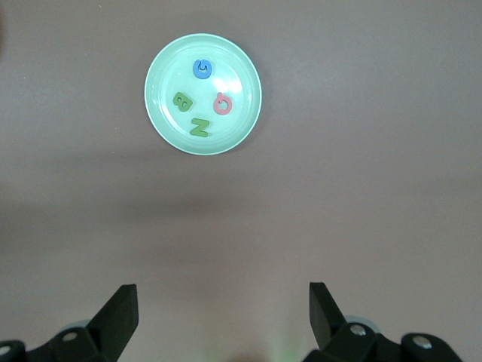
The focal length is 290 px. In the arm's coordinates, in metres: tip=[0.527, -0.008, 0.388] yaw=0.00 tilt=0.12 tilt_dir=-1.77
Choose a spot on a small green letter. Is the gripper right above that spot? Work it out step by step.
Small green letter: at (183, 102)
Going straight down, the gripper lands at: (239, 165)
Gap right in the picture: about -0.096 m
Gap up in the picture: about 0.115 m
Picture right, in the arm's axes = (cos(yaw), sin(yaw)) = (cos(0.00), sin(0.00)) = (1.000, 0.000)
Picture up, in the arm's axes = (-sin(yaw), cos(yaw)) = (0.000, 1.000)
Move = gap right * picture right + gap up * picture up = -0.096 * (1.000, 0.000) + 0.115 * (0.000, 1.000) = (-0.096, 0.115) m
Goal = tip + move = (0.527, -0.008) + (-0.096, 0.115) = (0.431, 0.107) m
Length of the move = sqrt((-0.096)^2 + 0.115^2) = 0.150 m
Lined up (within 0.02 m)? 0.150 >= 0.02, so no
